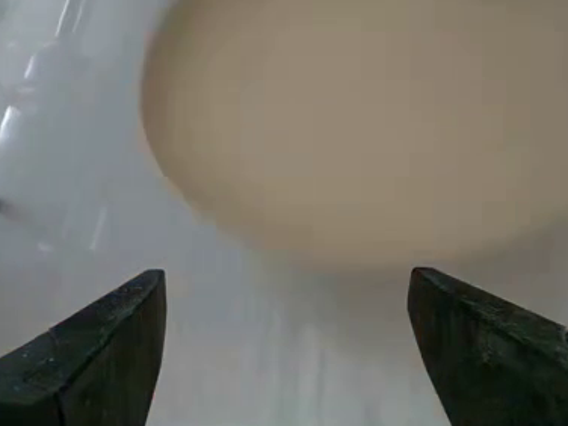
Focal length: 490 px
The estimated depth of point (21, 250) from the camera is 32.0 cm.
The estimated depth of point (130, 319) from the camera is 8.0 cm.
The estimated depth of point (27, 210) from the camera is 33.5 cm.
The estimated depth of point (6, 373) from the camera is 5.9 cm.
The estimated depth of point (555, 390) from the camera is 6.6 cm.
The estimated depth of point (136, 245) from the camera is 29.5 cm.
